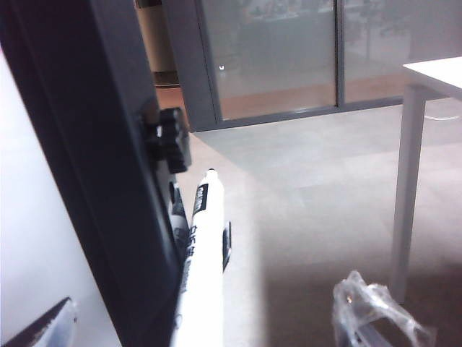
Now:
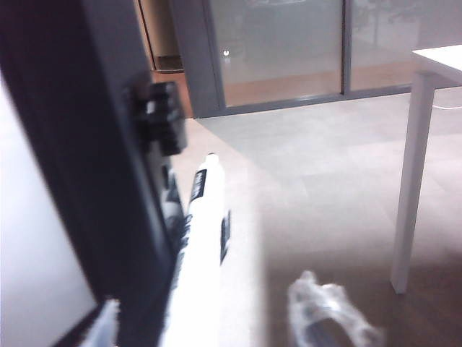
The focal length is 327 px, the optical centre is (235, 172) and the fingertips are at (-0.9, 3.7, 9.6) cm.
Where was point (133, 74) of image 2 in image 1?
[144, 101]
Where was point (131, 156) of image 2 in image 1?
[144, 173]
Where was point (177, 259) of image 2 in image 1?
[185, 266]
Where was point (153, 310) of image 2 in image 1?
[162, 312]
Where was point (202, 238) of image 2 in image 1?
[206, 248]
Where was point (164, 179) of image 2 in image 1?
[171, 194]
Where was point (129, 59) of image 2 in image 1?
[140, 88]
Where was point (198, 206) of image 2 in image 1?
[201, 218]
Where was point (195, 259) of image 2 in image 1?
[200, 267]
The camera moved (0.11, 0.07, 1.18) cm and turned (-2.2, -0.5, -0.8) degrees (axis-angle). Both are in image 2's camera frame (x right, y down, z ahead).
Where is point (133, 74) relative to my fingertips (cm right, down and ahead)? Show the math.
Same point in image 1: (144, 101)
Lens distortion: small
Corrected for the turn = (144, 101) rotated by (2.2, 0.5, 0.8) degrees = (147, 87)
Disparity in x = 147 − 133 = 14 px
Pixels from centre = 147 − 235 = -88 px
Depth = (focal length × move right − pixels from centre × move ahead) / disparity = (327 × 0.11 − (-88) × 1.18) / 14 = (35.97 − (-103.84)) / 14 = 139.81 / 14 = 10.0 cm
Right of the camera = (x − centre x) × depth / focal length = (133 − 235) × 10.0 / 327 = -3.1 cm
Down from the camera = (y − centre y) × depth / focal length = (74 − 172) × 10.0 / 327 = -3.0 cm
From the fingertips = (right, down, depth) − fingertips = (-3.1, -3.0, 10.0) − (-0.9, 3.7, 9.6) = (-2.2, -6.7, 0.4) cm
Between the fingers? no
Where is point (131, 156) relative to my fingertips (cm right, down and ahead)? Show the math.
Same point in image 1: (144, 173)
Lens distortion: small
Corrected for the turn = (144, 173) rotated by (2.2, 0.5, 0.8) degrees = (147, 159)
Disparity in x = 147 − 131 = 16 px
Pixels from centre = 147 − 235 = -88 px
Depth = (focal length × move right − pixels from centre × move ahead) / disparity = (327 × 0.11 − (-88) × 1.18) / 16 = (35.97 − (-103.84)) / 16 = 139.81 / 16 = 8.7 cm
Right of the camera = (x − centre x) × depth / focal length = (131 − 235) × 8.7 / 327 = -2.8 cm
Down from the camera = (y − centre y) × depth / focal length = (156 − 172) × 8.7 / 327 = -0.4 cm
From the fingertips = (right, down, depth) − fingertips = (-2.8, -0.4, 8.7) − (-0.9, 3.7, 9.6) = (-1.9, -4.1, -0.9) cm
Between the fingers? no
